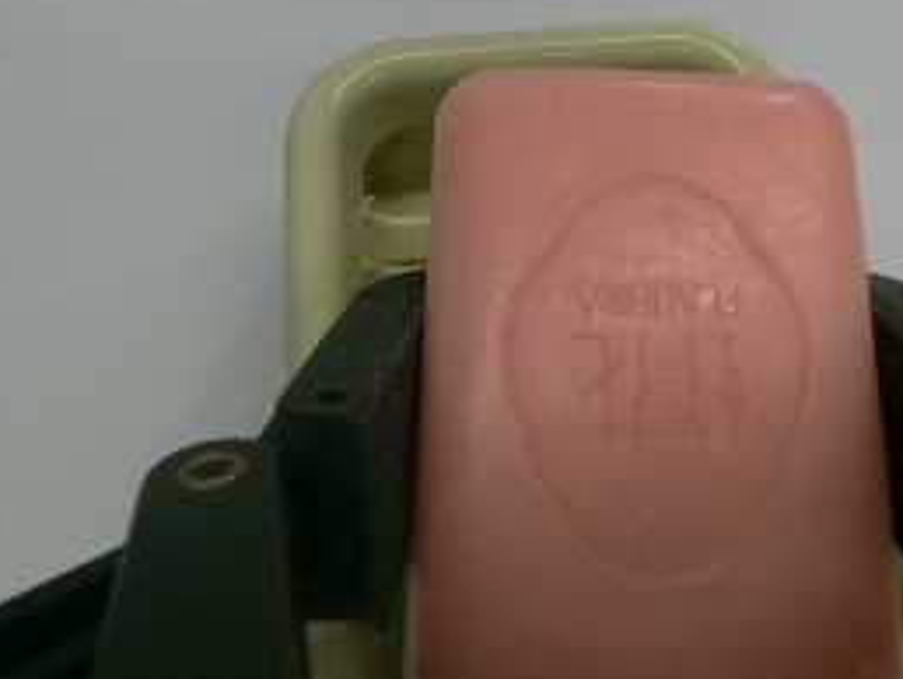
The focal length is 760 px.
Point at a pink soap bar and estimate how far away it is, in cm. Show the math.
Position in the image: (656, 565)
Edge pixels: (425, 386), (873, 386)
Span in the image = 873 - 425 = 448 px
True span ≈ 4.8 cm
Depth = focal length * true span / span in the image = 760 * 4.8 / 448 = 8.1 cm
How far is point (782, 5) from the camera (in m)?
0.181
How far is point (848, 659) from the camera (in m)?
0.074
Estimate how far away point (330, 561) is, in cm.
7.1
